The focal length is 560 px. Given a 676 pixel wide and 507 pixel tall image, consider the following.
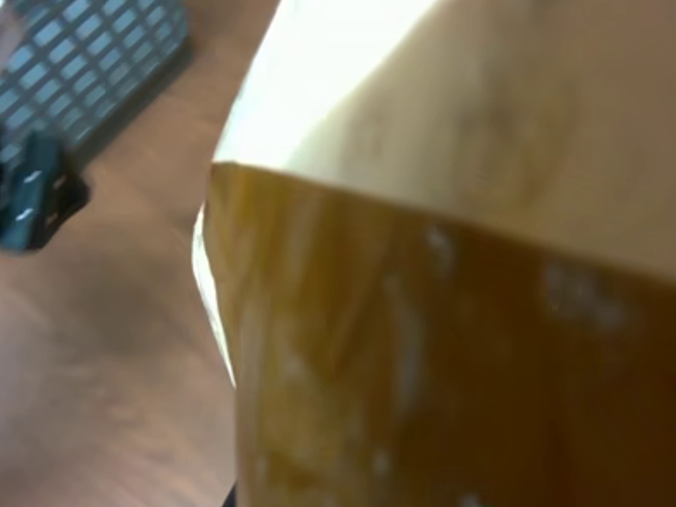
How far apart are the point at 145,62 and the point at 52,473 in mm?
436

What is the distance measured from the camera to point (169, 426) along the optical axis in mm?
505

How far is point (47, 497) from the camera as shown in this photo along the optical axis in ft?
1.622

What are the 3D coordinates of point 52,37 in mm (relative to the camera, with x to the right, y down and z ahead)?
(-266, -202, 511)

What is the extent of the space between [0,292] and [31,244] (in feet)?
1.210

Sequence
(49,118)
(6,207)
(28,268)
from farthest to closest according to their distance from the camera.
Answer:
1. (28,268)
2. (49,118)
3. (6,207)

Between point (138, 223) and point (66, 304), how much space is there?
0.375ft

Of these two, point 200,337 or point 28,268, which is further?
point 28,268

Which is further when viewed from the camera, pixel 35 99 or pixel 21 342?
pixel 21 342

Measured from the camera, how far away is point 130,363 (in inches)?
21.23

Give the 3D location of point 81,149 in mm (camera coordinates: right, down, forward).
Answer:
(-286, -116, 614)

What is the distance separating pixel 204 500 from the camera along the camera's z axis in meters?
0.471

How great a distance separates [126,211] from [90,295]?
4.09 inches

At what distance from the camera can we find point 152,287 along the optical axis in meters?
0.573

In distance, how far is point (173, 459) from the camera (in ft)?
1.610

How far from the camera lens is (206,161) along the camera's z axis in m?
0.635

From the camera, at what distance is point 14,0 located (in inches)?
18.36

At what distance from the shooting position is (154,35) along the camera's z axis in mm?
608

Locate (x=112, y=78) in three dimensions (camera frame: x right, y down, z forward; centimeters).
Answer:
(-24.3, -18.9, 59.5)

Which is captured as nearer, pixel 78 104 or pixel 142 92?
pixel 78 104

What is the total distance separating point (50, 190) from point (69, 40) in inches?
11.70

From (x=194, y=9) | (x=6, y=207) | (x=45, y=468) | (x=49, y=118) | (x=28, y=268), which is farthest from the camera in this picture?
(x=194, y=9)

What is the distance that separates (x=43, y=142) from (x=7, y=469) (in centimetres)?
37.0
